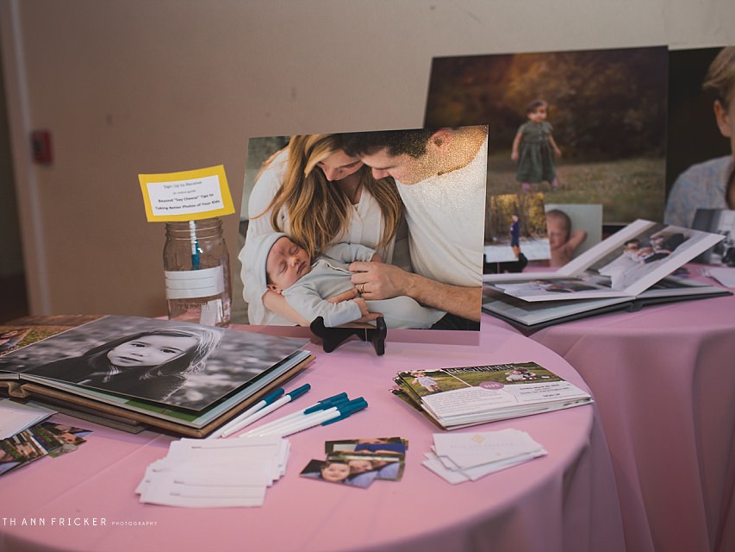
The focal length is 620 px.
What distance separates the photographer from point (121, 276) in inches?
93.8

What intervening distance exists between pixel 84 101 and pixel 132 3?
40cm

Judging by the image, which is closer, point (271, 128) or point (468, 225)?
point (468, 225)

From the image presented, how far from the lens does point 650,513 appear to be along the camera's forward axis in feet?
3.79

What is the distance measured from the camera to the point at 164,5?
211 centimetres

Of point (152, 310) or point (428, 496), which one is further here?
point (152, 310)

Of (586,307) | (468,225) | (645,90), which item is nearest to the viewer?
(468,225)

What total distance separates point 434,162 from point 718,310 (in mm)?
644

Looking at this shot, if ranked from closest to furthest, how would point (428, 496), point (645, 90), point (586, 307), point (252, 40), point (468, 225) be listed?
point (428, 496), point (468, 225), point (586, 307), point (645, 90), point (252, 40)

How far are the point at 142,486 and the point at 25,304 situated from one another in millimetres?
3692

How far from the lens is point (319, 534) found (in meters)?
0.57

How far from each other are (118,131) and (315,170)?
1483 mm

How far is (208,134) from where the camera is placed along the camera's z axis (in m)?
2.15

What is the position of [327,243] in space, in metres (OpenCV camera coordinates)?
(-0.07, -0.05, 1.06)

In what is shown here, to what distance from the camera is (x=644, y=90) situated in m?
1.71

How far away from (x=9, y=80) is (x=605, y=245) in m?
2.23

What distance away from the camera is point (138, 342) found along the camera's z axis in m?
0.92

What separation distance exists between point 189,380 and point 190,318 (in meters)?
0.37

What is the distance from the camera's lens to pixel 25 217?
249 centimetres

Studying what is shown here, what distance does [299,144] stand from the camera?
3.62ft

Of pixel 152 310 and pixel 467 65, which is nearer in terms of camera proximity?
pixel 467 65

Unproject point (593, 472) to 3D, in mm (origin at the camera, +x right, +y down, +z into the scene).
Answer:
(277, 241, 770)

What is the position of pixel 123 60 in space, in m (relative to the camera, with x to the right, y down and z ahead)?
(-0.86, -0.76, 2.20)
